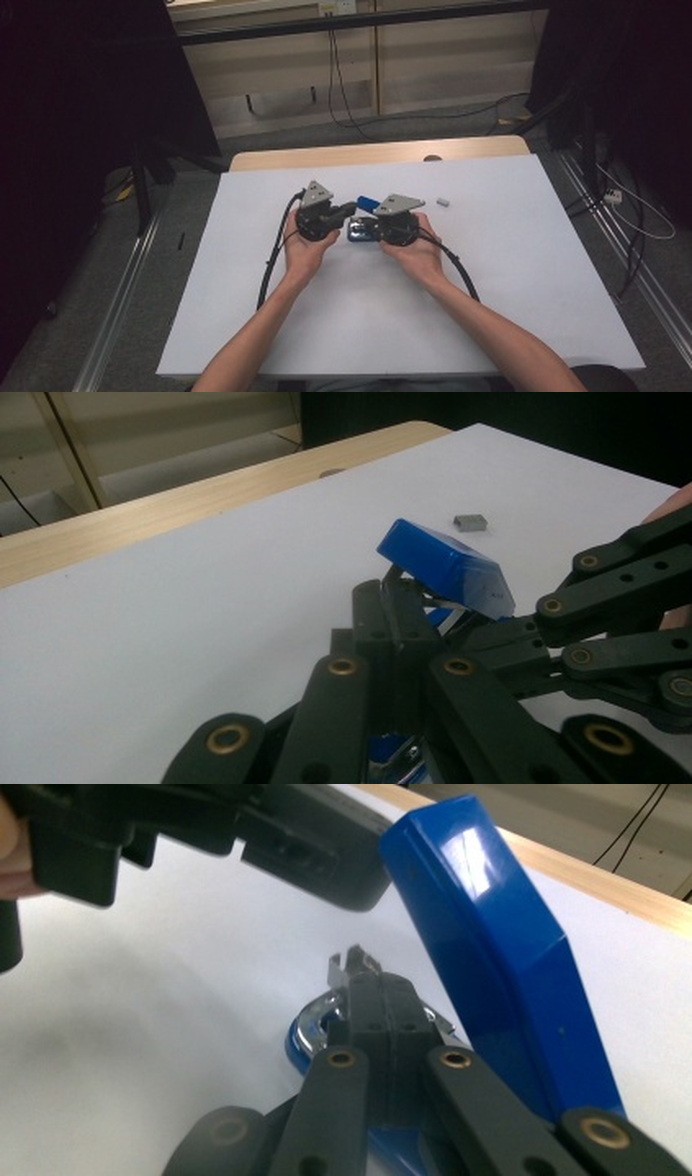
Prompt: Which of point x=568, y=618 and point x=242, y=454 is at the greater distance from the camera?
Response: point x=242, y=454

Prompt: Between the blue stapler seen at x=444, y=565 and point x=568, y=618, how far is it (cm)?
Response: 5 cm

Prompt: Range to the blue stapler seen at x=444, y=565 (cm)?
Response: 10 cm

Prompt: Is the distance from the camera to point x=146, y=476 greater than the distance to point x=107, y=576? Reply YES or NO.
Response: YES

Prompt: How much distance separates the camera from point x=162, y=431 (cm)?
Response: 124 cm

Prompt: How far would I have to move to get from point x=107, y=576 to point x=162, y=431 in a straight line (cm)?
Response: 126 cm

Prompt: How much is the distance from point x=291, y=508 to point x=242, y=454 (cm)?
Response: 133 cm

Prompt: depth of point x=291, y=508
(in cm)
Response: 29 cm

